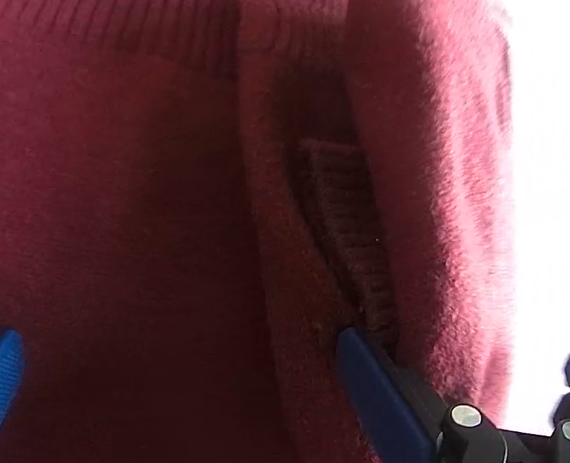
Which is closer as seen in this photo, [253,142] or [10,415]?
[10,415]

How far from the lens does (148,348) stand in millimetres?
122

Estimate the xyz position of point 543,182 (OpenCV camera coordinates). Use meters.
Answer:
(0.210, -0.034, 0.300)

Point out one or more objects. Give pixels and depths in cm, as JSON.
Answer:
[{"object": "dark red knit sweater", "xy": [39, 180], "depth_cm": 11.5}]

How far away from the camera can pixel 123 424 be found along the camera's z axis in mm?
113

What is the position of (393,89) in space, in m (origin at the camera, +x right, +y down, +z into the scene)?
(0.035, -0.042, 0.125)

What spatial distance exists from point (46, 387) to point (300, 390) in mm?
75

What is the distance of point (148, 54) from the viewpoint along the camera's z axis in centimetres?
14.2

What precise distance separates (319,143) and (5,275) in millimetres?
107

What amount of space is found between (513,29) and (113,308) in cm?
39.6

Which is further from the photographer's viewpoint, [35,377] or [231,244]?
[231,244]

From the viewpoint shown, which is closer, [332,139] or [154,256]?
[154,256]

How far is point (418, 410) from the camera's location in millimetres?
84

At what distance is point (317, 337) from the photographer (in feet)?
0.408

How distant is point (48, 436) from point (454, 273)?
0.402ft

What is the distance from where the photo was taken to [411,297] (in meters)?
0.115

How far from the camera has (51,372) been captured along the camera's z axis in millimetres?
107

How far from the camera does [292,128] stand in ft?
0.478
